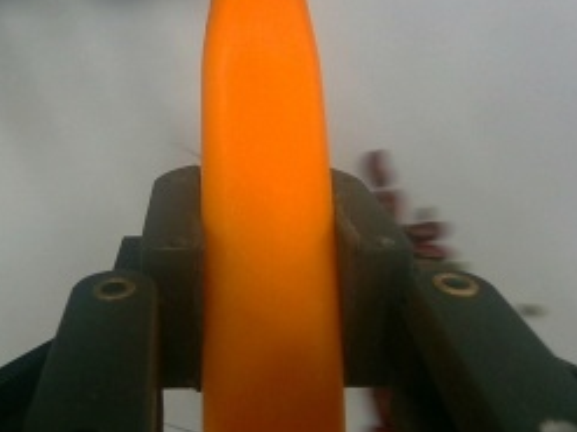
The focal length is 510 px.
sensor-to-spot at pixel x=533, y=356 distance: 61 millimeters
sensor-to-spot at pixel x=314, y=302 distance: 75 millimeters
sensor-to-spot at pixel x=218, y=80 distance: 78 millimeters
